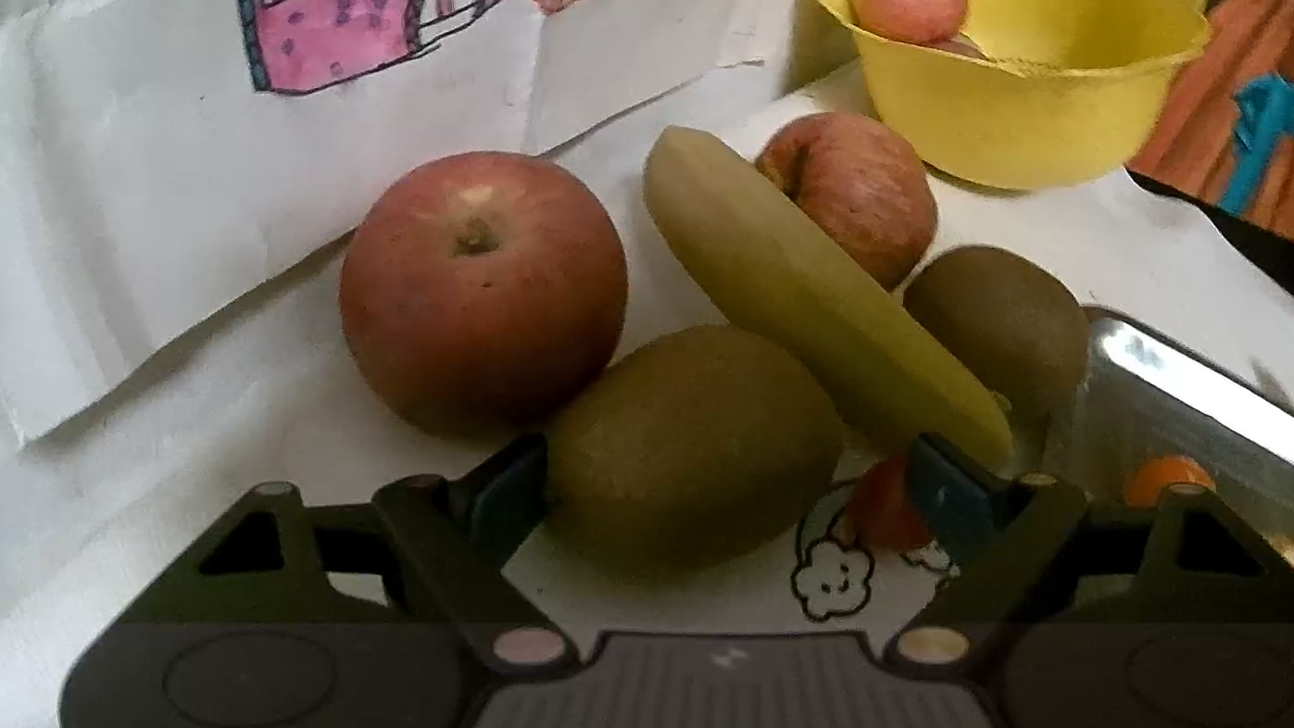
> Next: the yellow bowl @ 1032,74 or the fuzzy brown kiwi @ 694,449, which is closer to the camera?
the fuzzy brown kiwi
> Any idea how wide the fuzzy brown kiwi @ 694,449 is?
about 6.5 cm
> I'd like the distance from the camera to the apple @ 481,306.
about 13.1 cm
